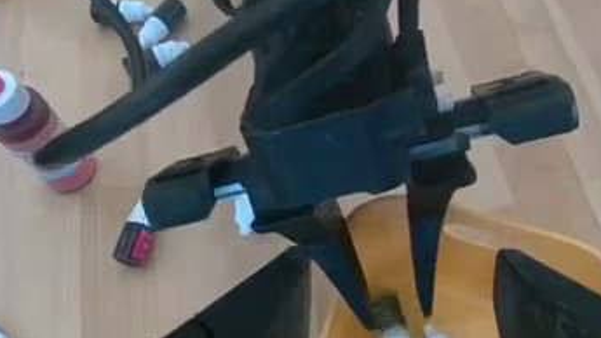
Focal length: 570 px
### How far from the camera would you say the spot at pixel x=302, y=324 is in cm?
9.0 centimetres

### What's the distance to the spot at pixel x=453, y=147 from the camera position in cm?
22.2 centimetres

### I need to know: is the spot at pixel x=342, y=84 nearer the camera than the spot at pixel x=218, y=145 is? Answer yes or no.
yes

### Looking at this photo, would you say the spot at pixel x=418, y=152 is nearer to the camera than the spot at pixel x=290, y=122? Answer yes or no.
no

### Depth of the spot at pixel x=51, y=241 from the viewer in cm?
38.2 centimetres

